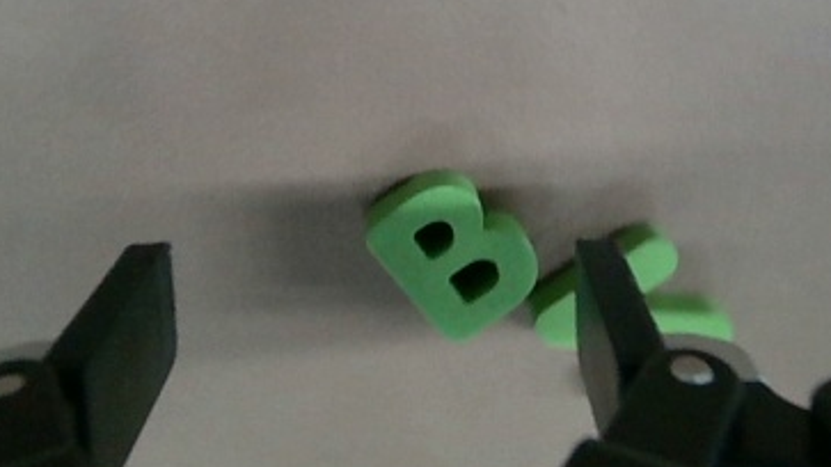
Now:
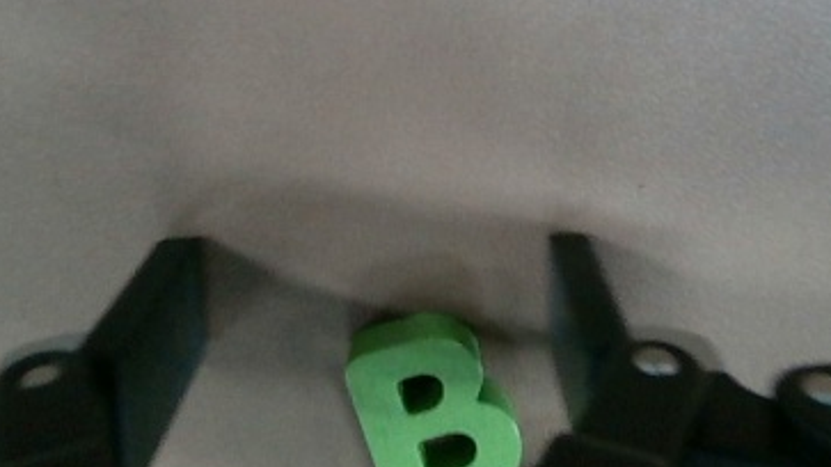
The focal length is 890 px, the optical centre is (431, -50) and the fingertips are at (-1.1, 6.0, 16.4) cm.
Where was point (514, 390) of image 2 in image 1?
[521, 211]
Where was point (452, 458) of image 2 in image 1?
[480, 284]
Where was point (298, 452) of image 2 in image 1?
[333, 302]
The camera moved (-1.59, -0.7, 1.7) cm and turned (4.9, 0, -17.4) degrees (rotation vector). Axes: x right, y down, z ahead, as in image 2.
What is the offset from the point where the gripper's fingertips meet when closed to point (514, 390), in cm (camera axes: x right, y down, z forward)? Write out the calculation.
Same point in image 1: (521, 211)
Lens distortion: small
Without the rotation = (521, 211) rotated by (-4.9, 0, 17.4) degrees = (427, 311)
Disparity in x = 427 − 514 = -87 px
Pixels from centre = 427 − 431 = -4 px
Depth = (focal length × move right − pixels from centre × move ahead) ÷ disparity = (890 × (-1.59) − (-4) × 1.7) ÷ (-87) = (-1415.1 − (-6.8)) ÷ (-87) = -1408.3 ÷ (-87) = 16.2 cm
Right of the camera = (x − centre x) × depth ÷ focal length = (514 − 431) × 16.2 ÷ 890 = 1.5 cm
Down from the camera = (y − centre y) × depth ÷ focal length = (390 − (-50)) × 16.2 ÷ 890 = 8.0 cm
From the fingertips = (right, down, depth) − fingertips = (1.5, 8.0, 16.2) − (-1.1, 6.0, 16.4) = (2.6, 2.0, -0.2) cm
Is that point where the fingertips would close? no
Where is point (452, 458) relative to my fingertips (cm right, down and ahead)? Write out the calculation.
Same point in image 1: (480, 284)
Lens distortion: small
Without the rotation = (480, 284) rotated by (-4.9, 0, 17.4) degrees = (364, 372)
Disparity in x = 364 − 452 = -88 px
Pixels from centre = 364 − 431 = -67 px
Depth = (focal length × move right − pixels from centre × move ahead) ÷ disparity = (890 × (-1.59) − (-67) × 1.7) ÷ (-88) = (-1415.1 − (-113.9)) ÷ (-88) = -1301.2 ÷ (-88) = 14.8 cm
Right of the camera = (x − centre x) × depth ÷ focal length = (452 − 431) × 14.8 ÷ 890 = 0.3 cm
Down from the camera = (y − centre y) × depth ÷ focal length = (458 − (-50)) × 14.8 ÷ 890 = 8.4 cm
From the fingertips = (right, down, depth) − fingertips = (0.3, 8.4, 14.8) − (-1.1, 6.0, 16.4) = (1.4, 2.4, -1.6) cm
Is that point where the fingertips would close? no
